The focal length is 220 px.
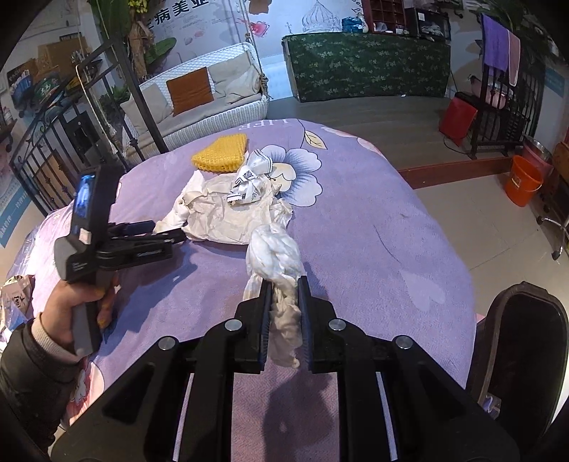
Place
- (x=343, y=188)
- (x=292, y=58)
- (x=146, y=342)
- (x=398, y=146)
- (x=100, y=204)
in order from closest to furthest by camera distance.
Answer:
(x=100, y=204)
(x=146, y=342)
(x=343, y=188)
(x=398, y=146)
(x=292, y=58)

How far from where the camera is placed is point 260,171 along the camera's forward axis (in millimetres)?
294

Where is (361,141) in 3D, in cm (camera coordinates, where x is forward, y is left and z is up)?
(33.0, -12.7, 15.0)

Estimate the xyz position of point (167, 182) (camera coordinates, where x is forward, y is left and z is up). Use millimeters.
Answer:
(362, 222, 90)

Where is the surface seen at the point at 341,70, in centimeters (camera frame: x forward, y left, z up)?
(165.4, -54.2, 154.8)

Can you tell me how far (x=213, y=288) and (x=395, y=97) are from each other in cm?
248.2

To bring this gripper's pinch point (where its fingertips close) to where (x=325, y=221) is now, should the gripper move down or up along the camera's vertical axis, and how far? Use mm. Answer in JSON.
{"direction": "up", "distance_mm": 46}

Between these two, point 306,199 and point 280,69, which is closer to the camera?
point 306,199

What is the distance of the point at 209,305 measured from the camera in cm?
19.4

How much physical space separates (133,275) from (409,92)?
8.864 ft

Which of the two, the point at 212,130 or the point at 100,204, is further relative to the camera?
the point at 212,130

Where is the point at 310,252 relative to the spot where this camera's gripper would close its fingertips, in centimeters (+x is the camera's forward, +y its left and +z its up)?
(8.5, -2.3, 1.5)

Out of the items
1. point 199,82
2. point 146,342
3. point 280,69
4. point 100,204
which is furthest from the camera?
point 280,69

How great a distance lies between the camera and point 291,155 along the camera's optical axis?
0.33 meters

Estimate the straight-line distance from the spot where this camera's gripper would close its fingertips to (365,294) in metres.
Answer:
0.08

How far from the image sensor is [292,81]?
1897 millimetres

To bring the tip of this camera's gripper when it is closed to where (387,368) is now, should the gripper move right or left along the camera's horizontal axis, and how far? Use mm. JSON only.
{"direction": "right", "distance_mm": 34}

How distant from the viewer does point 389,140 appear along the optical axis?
122.9 centimetres

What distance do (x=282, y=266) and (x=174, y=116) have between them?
72.57 inches

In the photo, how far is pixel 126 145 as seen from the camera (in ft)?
4.04

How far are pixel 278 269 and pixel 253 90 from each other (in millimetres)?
1379

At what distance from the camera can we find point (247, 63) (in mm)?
1239

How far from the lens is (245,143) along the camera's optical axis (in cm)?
34.6

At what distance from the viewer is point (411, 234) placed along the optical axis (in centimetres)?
19.5

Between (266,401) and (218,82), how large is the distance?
1881mm

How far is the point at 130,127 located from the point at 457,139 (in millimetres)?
2508
